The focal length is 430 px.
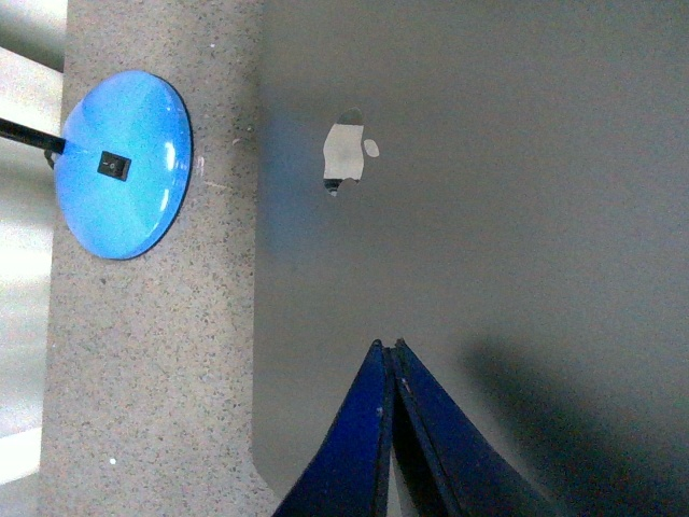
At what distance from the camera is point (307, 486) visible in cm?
5.9

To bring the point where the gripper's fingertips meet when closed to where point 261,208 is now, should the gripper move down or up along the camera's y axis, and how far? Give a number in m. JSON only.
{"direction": "up", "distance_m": 0.054}

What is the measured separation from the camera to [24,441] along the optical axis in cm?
34.5

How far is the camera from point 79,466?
32.9 cm

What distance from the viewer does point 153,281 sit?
11.77 inches

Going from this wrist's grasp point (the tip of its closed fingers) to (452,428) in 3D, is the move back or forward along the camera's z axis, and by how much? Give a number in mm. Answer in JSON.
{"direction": "back", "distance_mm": 31}

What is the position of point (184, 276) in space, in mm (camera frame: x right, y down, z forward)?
(-106, 8, 284)

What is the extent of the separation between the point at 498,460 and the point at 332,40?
220mm

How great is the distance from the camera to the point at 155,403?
0.291 meters

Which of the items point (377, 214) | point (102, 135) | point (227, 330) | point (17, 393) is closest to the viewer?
point (377, 214)

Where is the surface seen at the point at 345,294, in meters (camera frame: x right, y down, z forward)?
(0.000, 0.015, 0.212)

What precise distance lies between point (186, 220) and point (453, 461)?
0.856 feet

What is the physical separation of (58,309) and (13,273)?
47 millimetres

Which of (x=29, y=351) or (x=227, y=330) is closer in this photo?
(x=227, y=330)

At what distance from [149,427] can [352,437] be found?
0.903 feet

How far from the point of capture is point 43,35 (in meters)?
0.379

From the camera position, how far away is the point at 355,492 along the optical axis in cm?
5.8

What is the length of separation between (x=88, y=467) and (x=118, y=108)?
0.267m

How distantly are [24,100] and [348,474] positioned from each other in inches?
16.99

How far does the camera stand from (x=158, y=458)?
0.938ft

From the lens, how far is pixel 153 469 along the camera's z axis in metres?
0.288

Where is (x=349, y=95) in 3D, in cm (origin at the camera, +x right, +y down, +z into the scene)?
(0.2, -8.5, 21.6)

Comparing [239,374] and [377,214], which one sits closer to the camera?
[377,214]

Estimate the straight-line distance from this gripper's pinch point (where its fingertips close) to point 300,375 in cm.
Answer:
13.3

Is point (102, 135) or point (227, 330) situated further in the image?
point (102, 135)

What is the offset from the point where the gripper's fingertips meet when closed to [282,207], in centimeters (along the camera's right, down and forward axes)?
(-4.3, -5.3, 13.6)

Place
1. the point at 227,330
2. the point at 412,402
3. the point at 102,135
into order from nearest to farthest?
the point at 412,402
the point at 227,330
the point at 102,135
